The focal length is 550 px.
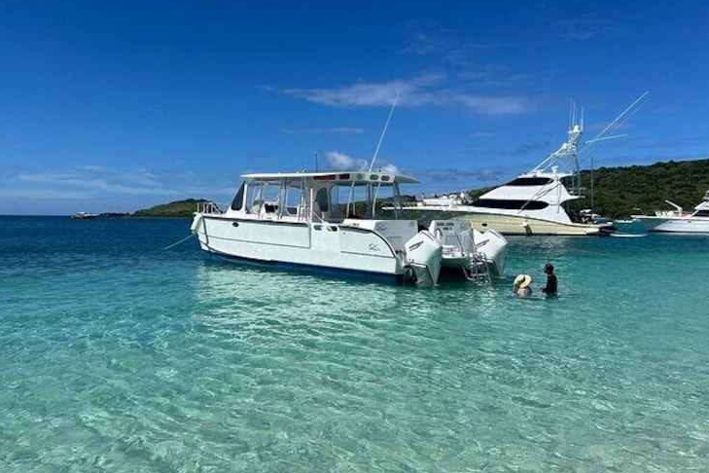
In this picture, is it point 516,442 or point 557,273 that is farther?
point 557,273

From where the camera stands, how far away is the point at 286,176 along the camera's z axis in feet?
71.7

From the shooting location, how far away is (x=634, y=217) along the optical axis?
69.7 m

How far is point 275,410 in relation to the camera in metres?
7.13

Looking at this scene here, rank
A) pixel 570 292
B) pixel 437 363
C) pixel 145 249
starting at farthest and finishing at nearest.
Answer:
pixel 145 249
pixel 570 292
pixel 437 363

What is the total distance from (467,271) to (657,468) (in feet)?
43.9

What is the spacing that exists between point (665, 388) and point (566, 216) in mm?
50856

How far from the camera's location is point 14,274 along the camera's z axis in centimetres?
2254

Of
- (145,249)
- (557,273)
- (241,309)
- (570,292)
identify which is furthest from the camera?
(145,249)

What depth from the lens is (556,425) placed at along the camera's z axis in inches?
259

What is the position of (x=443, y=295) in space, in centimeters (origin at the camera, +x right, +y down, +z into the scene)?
(268, 178, 1657)

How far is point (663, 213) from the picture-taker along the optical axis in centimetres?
6940

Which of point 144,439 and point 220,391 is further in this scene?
point 220,391

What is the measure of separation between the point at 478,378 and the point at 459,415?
159cm

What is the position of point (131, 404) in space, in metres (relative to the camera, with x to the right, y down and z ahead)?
(-2.95, 2.22, 7.36)

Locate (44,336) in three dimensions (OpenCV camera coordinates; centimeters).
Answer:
(-630, 202, 1130)

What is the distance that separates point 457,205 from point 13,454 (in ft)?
176

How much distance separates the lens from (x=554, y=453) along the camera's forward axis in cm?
587

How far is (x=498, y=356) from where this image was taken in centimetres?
966

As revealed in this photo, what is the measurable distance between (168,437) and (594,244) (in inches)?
1724

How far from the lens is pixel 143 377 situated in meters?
8.55

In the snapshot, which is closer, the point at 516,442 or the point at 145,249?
the point at 516,442

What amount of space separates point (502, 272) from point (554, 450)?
14.2m
